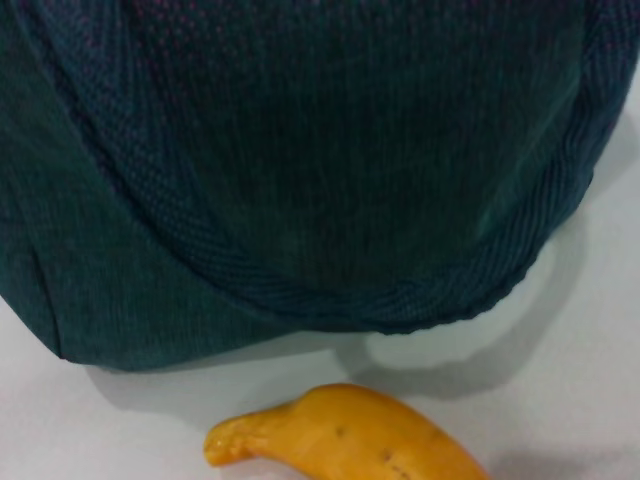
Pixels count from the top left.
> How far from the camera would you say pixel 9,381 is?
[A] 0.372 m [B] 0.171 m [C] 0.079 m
A
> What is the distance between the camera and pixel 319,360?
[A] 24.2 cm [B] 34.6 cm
B
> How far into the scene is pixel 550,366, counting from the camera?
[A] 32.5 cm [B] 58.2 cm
A
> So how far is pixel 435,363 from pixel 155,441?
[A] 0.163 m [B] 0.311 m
A
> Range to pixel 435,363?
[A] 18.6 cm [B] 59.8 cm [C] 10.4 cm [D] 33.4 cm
D
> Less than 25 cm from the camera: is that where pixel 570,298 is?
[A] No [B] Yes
A
